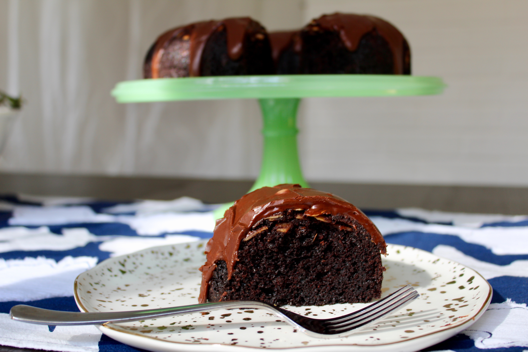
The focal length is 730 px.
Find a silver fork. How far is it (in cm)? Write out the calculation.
Position in the image: (289, 316)
Edge pixels: (10, 313), (418, 294)
Size in pixels = sqrt((418 - 10)^2 + (313 - 294)^2) = 408 px
Real size: about 19.2 cm
Depth = focal length * real size / size in pixels = 730 * 19.2 / 408 = 34.4 cm
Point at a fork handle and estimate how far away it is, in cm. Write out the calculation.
Position in the image: (121, 315)
Edge pixels: (11, 317), (280, 313)
Size in pixels = sqrt((280 - 11)^2 + (317 - 313)^2) = 269 px
Real size: about 12.3 cm
Depth = focal length * real size / size in pixels = 730 * 12.3 / 269 = 33.4 cm
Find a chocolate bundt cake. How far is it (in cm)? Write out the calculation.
Position in the image: (292, 250)
Edge pixels: (205, 250), (384, 249)
Size in pixels = sqrt((384 - 205)^2 + (250 - 249)^2) = 179 px
Real size: about 9.9 cm
Depth = focal length * real size / size in pixels = 730 * 9.9 / 179 = 40.4 cm
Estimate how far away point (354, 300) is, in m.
0.401
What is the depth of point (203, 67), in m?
0.534
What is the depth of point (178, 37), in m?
0.549
